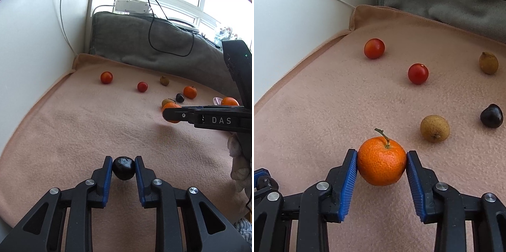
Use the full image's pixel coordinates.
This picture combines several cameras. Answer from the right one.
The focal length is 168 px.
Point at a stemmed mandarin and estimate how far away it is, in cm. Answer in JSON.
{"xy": [382, 164], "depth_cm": 10.5}
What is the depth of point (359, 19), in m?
0.31
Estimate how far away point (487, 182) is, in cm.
11.3
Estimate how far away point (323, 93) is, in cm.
22.2
